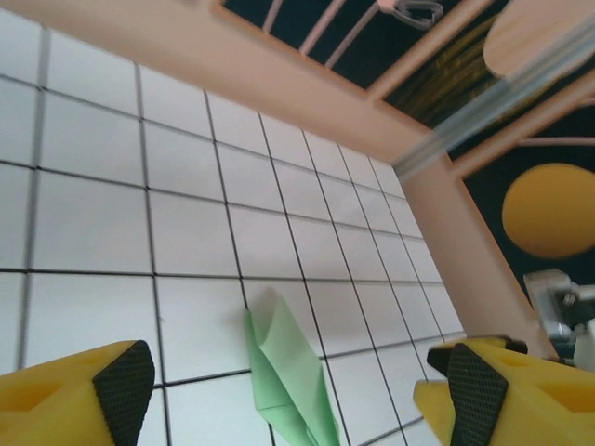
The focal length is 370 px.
Based on this photo, what's the distance between the point at (306, 203) and the paper plane seen at (284, 367)? Report lengths in millimeters. Answer in a sentence.

The real-world distance between the point at (306, 203) and the paper plane seen at (284, 367) is approximately 258 mm.

How far into the scene is the point at (584, 266), counting from the camera? Report lengths in millimeters. Answer in a sentence.

The point at (584, 266) has a depth from the camera of 641 mm.

Need to know the nearer one: the paper plane seen at (284, 367) or the point at (570, 399). Answer in a sentence.

Of the paper plane seen at (284, 367) and the point at (570, 399), the lower depth value goes to the point at (570, 399).

Looking at this photo, what's the depth of the point at (87, 112)? Report lengths in millimeters. Answer in a sentence.

The distance from the camera to the point at (87, 112) comes out to 391 mm.

How far off is the point at (306, 203) from whoever took this picture? Report lengths in millimeters. Answer in a sentence.

In this image, the depth of the point at (306, 203) is roughly 570 mm.

Camera distance of the point at (183, 339)? Report lengths in millimeters. Answer in a sentence.

Looking through the camera, the point at (183, 339) is about 337 mm away.

What's the camera's distance to the point at (337, 428)? Report lengths in millimeters. Answer in a sentence.

In camera coordinates, the point at (337, 428) has a depth of 395 mm.

